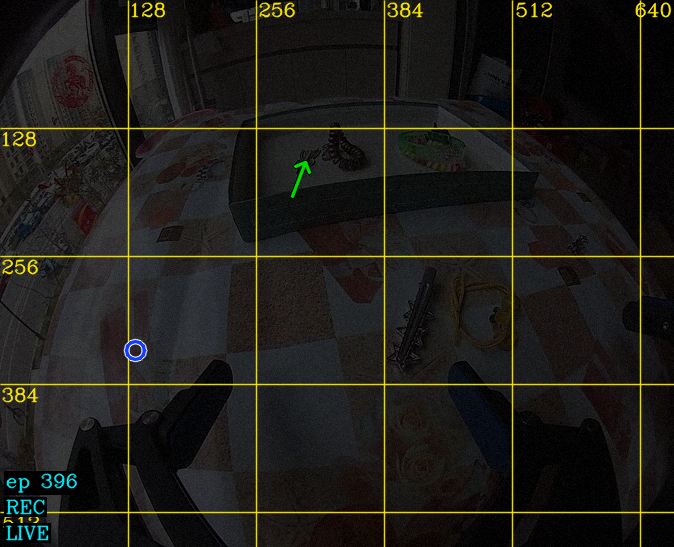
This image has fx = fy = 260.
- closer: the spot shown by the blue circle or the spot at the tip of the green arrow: the spot shown by the blue circle
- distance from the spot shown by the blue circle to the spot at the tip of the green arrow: 226mm
